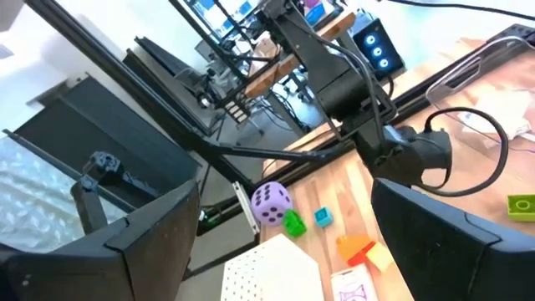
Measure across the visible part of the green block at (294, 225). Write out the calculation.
Real span ≈ 6.3 cm
Edge pixels: (286, 211), (300, 235)
Span in the image = √((300 − 286)² + (235 − 211)²) = 28 px
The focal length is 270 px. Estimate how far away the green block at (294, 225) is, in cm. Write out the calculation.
Distance from the camera = focal length × real span / span in the image = 270 × 6.3 / 28 = 60.8 cm
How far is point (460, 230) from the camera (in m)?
0.065
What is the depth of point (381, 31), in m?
2.115
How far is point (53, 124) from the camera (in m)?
2.497
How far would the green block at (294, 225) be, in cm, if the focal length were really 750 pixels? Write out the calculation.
Distance from the camera = focal length × real span / span in the image = 750 × 6.3 / 28 = 168.8 cm
